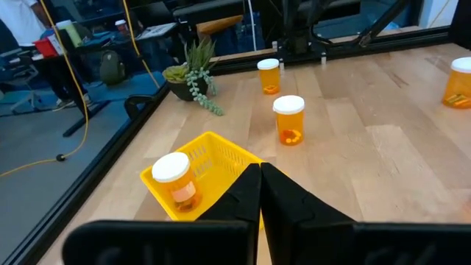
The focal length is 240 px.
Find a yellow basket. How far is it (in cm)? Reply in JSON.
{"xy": [219, 160], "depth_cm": 35.2}
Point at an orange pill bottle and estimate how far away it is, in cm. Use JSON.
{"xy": [172, 172], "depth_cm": 27.2}
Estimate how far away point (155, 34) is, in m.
1.88
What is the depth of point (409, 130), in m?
0.35
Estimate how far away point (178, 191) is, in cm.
27.6
